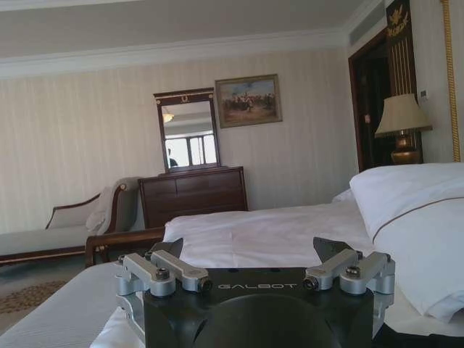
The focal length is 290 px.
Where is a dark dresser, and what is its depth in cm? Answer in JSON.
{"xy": [201, 191], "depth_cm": 317.2}
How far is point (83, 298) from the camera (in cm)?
113.4
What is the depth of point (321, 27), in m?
3.608
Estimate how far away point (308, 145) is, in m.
3.734
